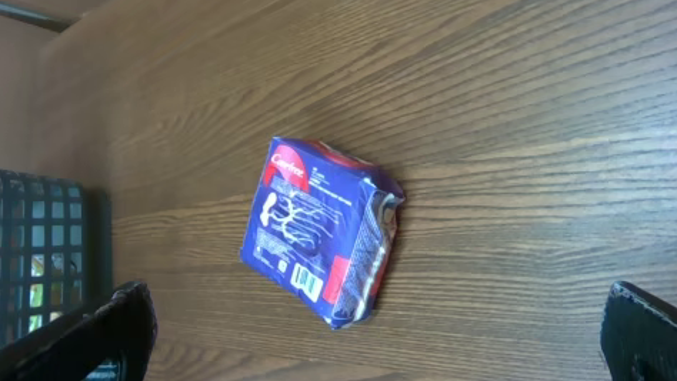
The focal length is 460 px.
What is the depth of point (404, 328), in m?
0.375
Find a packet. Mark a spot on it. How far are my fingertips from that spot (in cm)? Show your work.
Where the fingertips would meet: pixel (374, 306), depth ~ 9.5 cm
Packet: pixel (320, 229), depth ~ 36.1 cm
Forward = object depth - fingertip depth = 36.1 - 9.5 = 26.6 cm
Right of the fingertips ~ -4.3 cm
Down from the fingertips ~ 3.7 cm
Distance = sqrt(forward**2 + right**2 + down**2) = sqrt(26.6**2 + (-4.3)**2 + 3.7**2) = 27.2 cm
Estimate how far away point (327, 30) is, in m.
0.470
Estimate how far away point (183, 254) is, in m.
0.563
